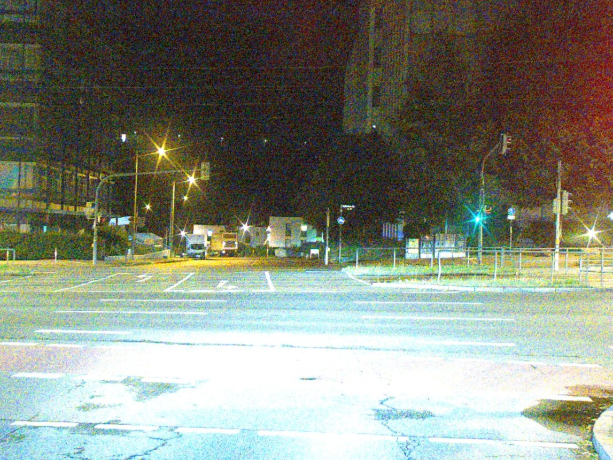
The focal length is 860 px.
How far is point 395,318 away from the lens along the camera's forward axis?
653 inches

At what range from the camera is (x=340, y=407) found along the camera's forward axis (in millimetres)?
8070

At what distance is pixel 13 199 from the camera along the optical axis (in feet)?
195

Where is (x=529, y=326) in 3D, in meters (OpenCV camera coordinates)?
(4.05, 1.66, 15.57)

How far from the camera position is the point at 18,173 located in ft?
194

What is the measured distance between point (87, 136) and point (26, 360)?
64.4 metres

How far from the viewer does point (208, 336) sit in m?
13.4

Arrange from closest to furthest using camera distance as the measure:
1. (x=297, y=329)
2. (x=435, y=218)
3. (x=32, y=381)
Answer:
(x=32, y=381), (x=297, y=329), (x=435, y=218)

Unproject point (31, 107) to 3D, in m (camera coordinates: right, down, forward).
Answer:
(-18.74, -7.93, 59.13)

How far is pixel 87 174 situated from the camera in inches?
2863

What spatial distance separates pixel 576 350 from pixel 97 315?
29.2 feet

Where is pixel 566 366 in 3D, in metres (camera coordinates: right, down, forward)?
(3.35, 1.68, 11.07)

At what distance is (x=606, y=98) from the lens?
5200 centimetres

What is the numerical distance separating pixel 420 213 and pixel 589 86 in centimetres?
1276

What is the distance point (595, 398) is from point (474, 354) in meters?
3.21

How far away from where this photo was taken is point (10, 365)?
998 centimetres

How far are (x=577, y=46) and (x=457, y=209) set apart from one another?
495 inches

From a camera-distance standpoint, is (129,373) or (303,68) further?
(303,68)

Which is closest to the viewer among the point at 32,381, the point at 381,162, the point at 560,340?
the point at 32,381

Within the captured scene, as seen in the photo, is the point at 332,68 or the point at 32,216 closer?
the point at 332,68

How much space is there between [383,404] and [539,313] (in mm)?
10427

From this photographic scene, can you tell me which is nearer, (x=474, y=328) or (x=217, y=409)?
(x=217, y=409)

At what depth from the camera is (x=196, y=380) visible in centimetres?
933
